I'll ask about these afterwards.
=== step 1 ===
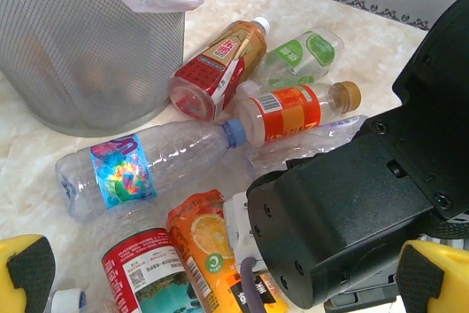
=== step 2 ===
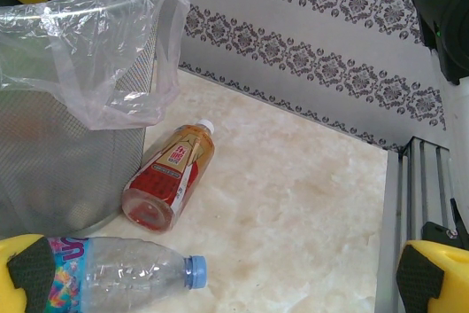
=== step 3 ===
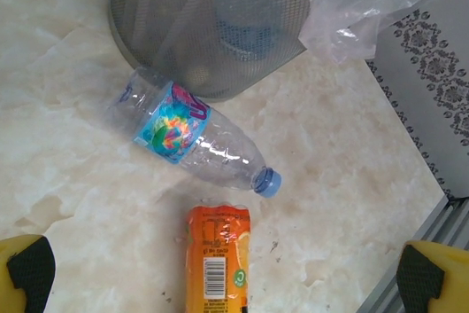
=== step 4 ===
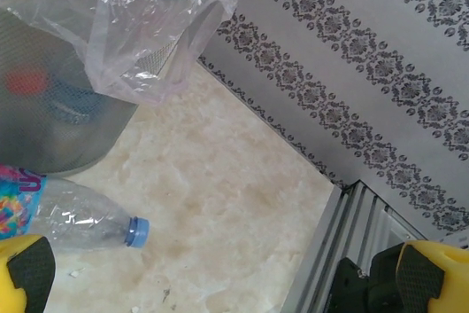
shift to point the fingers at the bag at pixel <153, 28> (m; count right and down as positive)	[-0.05, -0.03]
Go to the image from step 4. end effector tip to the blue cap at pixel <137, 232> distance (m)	0.30
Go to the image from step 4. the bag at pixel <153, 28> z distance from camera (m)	0.25
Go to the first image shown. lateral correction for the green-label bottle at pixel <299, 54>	right
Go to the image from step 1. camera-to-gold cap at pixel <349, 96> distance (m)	0.43
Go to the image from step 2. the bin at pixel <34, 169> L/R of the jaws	left
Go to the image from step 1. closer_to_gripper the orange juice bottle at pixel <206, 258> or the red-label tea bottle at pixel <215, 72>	orange juice bottle
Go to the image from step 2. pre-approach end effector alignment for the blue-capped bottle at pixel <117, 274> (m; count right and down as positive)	[-0.10, 0.19]
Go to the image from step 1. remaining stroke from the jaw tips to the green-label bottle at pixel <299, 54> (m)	0.37
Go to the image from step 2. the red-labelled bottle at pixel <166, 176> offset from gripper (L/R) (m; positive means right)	-0.07
